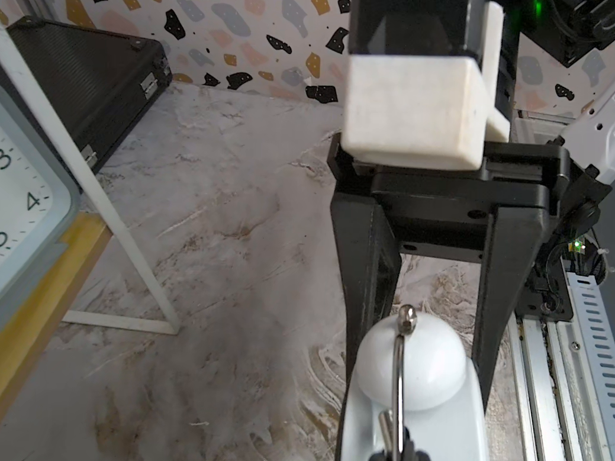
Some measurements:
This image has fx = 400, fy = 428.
From the surface at (x=258, y=157) to the surface at (x=236, y=316) it is 240 millimetres.
For the surface at (x=258, y=157) versus the surface at (x=236, y=316), closer to the camera is the surface at (x=236, y=316).
Of the two, the surface at (x=172, y=374) and the surface at (x=258, y=159), the one nearest the camera is the surface at (x=172, y=374).
Comparing the surface at (x=191, y=367) and the surface at (x=299, y=26), the smaller distance from the camera belongs to the surface at (x=191, y=367).
